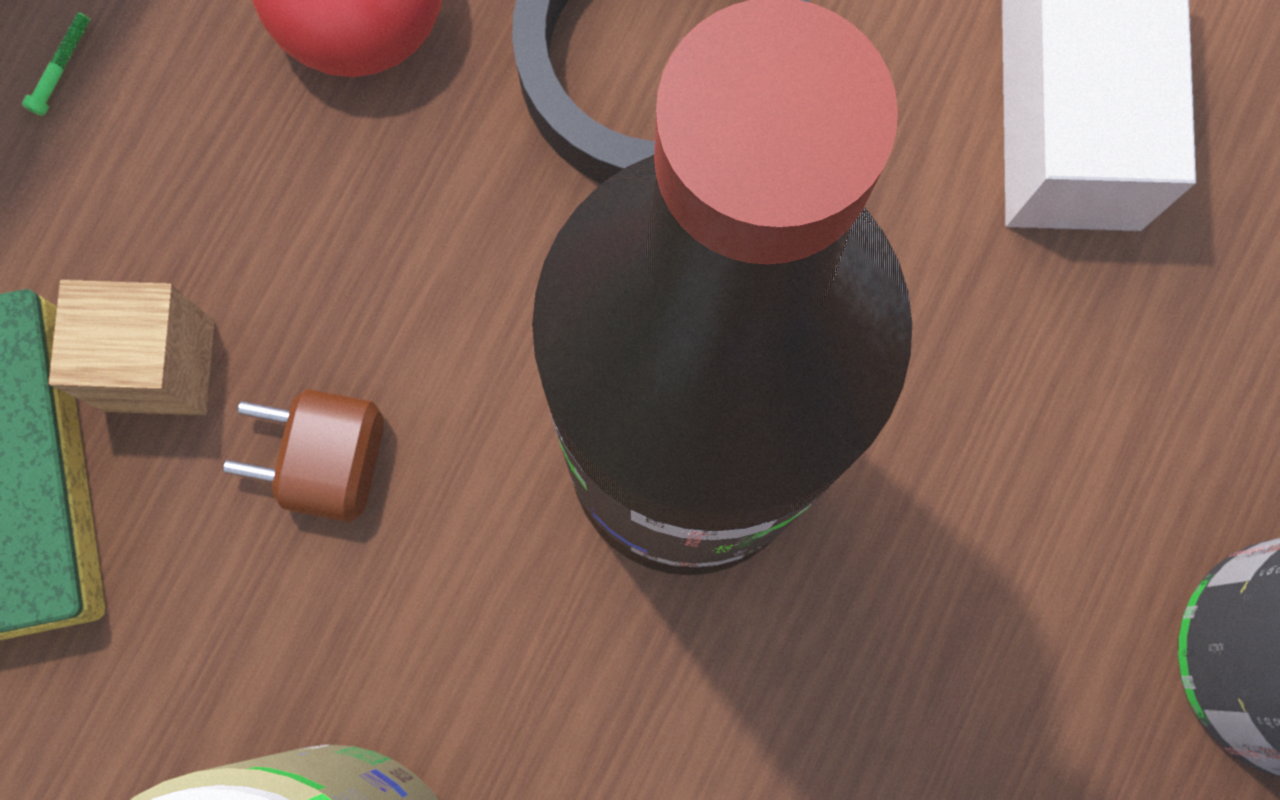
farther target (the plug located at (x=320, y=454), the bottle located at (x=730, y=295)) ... the plug
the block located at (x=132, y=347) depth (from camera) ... 0.440 m
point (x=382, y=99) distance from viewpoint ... 0.503 m
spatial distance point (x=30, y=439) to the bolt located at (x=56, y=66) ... 0.131 m
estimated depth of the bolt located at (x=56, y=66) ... 0.498 m
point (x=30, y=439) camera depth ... 0.456 m
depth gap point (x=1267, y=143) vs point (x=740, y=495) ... 0.215 m
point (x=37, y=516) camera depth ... 0.451 m
